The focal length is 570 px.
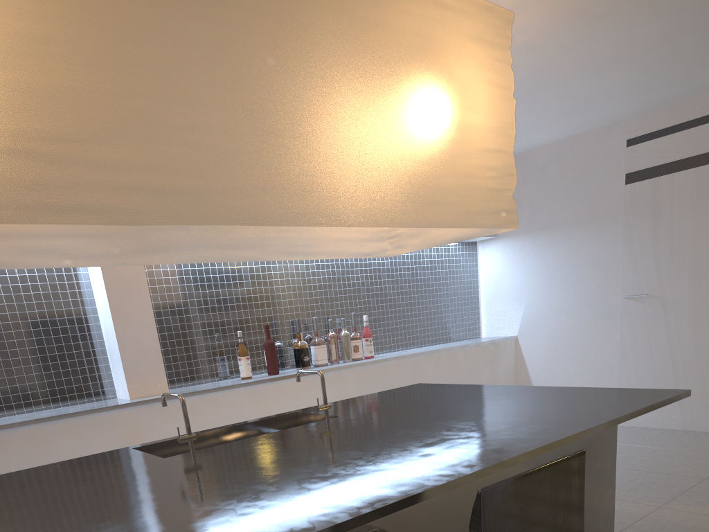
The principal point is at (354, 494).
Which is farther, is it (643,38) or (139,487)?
(643,38)

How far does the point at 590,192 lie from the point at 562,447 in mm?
1757

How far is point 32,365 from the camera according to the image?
1.74 meters

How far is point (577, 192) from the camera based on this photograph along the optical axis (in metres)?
2.46

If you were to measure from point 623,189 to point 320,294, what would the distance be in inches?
51.2

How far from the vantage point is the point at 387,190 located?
1.05m

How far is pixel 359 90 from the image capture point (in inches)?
38.6

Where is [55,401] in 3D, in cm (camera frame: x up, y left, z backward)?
(29, 94, -179)

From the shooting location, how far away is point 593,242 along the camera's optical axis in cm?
246

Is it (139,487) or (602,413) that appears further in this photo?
(602,413)

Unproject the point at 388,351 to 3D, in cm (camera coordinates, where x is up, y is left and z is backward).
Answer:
(66, -16, -263)

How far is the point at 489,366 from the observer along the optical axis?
2.79m

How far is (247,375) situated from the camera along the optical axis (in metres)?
2.08

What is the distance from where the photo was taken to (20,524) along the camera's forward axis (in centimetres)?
79

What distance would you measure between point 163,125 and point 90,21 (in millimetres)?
130

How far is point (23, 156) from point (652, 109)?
237 cm

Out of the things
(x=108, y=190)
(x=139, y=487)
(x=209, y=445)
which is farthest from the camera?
(x=209, y=445)

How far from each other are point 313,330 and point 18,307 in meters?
1.02

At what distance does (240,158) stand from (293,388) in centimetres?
124

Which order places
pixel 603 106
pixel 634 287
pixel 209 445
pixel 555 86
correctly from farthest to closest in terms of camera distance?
1. pixel 634 287
2. pixel 603 106
3. pixel 555 86
4. pixel 209 445

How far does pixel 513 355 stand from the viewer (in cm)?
290

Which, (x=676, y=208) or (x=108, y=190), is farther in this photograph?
(x=676, y=208)

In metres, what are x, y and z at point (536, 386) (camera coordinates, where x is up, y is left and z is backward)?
(0.29, -0.48, -1.50)
